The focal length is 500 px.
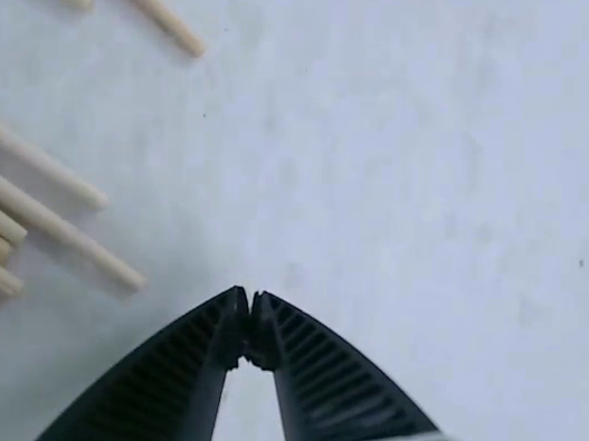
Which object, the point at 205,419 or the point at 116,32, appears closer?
the point at 205,419

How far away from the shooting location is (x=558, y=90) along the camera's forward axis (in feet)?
0.695

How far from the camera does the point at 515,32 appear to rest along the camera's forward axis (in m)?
0.202

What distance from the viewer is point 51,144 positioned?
0.456 feet

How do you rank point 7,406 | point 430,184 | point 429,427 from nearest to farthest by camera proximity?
point 429,427 → point 7,406 → point 430,184

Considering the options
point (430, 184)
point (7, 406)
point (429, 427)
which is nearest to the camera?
point (429, 427)

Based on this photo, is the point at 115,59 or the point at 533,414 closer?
the point at 115,59

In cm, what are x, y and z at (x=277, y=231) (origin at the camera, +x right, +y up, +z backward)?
(-0.6, -0.4, -16.5)

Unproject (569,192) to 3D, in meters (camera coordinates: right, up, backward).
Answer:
(0.115, 0.012, -0.215)

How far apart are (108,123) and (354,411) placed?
105 mm

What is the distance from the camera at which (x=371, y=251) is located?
0.585 ft

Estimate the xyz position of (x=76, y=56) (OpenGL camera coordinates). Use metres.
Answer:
(-0.061, 0.046, -0.142)

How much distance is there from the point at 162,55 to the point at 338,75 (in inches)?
2.31

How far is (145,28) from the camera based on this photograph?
0.150 meters

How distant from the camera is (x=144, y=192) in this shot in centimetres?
14.8

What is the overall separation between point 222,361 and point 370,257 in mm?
79

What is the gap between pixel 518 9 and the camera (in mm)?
201

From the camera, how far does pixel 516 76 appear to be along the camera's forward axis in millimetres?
203

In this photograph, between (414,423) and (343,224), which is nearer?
(414,423)

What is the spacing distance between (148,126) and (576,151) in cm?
17.5

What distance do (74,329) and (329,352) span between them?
0.252ft

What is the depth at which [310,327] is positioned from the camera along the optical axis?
11.5 centimetres

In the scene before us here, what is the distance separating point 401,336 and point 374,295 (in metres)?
0.019
